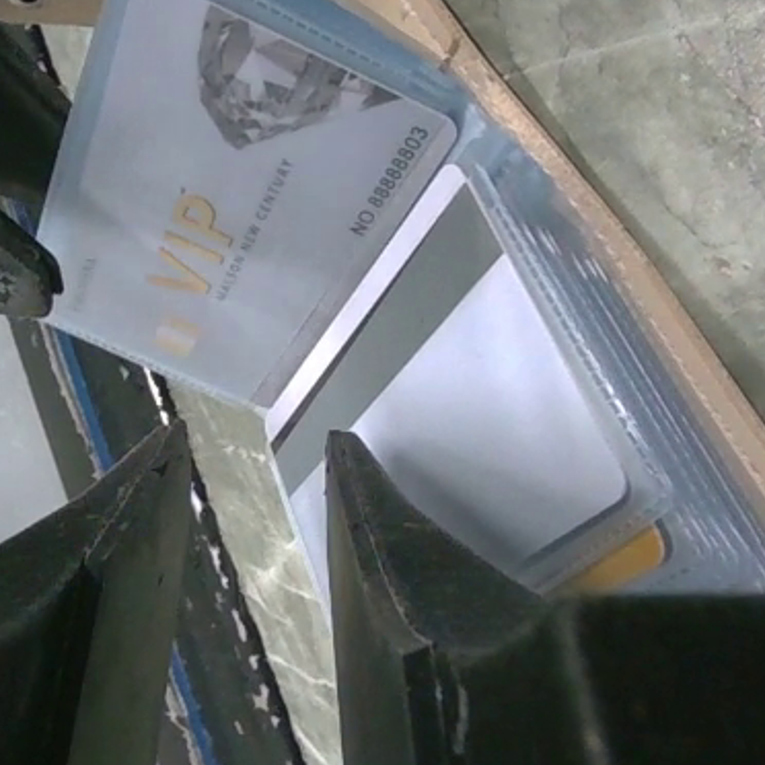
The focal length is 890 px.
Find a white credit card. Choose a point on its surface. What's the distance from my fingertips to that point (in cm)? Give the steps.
Where the fingertips would meet: at (253, 447), depth: about 14.9 cm
White credit card: at (243, 175), depth: about 14.6 cm
Forward = object depth - fingertip depth = 14.6 - 14.9 = -0.3 cm
Right of the fingertips: about -0.1 cm
Down from the fingertips: about -4.5 cm
Distance = sqrt(forward^2 + right^2 + down^2) = sqrt((-0.3)^2 + (-0.1)^2 + (-4.5)^2) = 4.5 cm
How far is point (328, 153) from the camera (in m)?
0.139
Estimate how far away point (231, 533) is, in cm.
25.4
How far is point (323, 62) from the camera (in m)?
0.131
